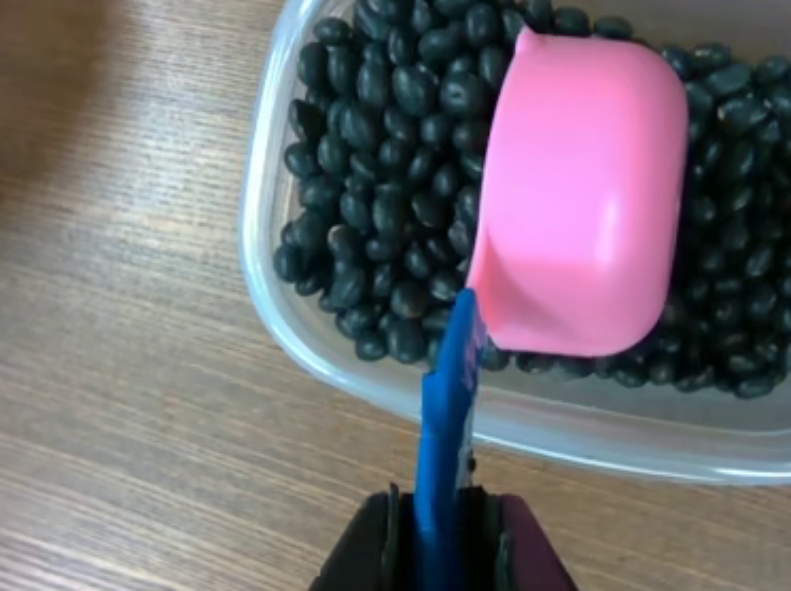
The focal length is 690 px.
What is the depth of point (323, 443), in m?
0.236
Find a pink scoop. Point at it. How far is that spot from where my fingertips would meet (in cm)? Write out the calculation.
Where the fingertips would meet: pixel (447, 530), depth ≈ 9.5 cm
Pink scoop: pixel (579, 193), depth ≈ 12.5 cm
Forward = object depth - fingertip depth = 12.5 - 9.5 = 3.0 cm
Right of the fingertips ≈ 2.4 cm
Down from the fingertips ≈ -5.0 cm
Total distance = sqrt(forward^2 + right^2 + down^2) = sqrt(3.0^2 + 2.4^2 + (-5.0)^2) = 6.3 cm
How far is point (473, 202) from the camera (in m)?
0.155
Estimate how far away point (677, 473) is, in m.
0.149
